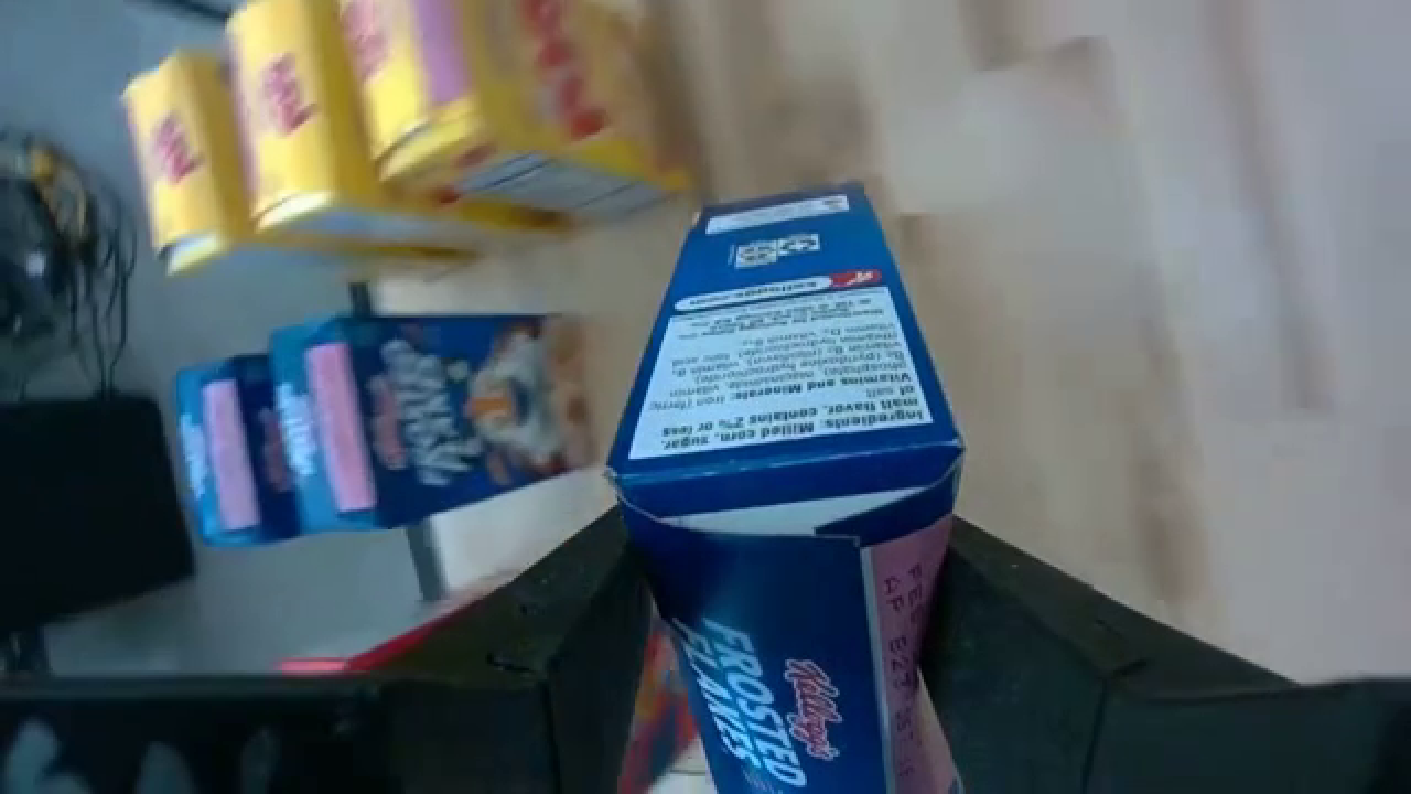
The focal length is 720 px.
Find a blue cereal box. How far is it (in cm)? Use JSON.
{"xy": [785, 455], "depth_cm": 7.8}
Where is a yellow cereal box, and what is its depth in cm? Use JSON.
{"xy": [320, 195], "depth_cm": 22.6}
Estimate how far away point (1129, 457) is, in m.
0.28
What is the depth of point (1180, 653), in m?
0.06
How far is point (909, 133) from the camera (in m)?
0.30
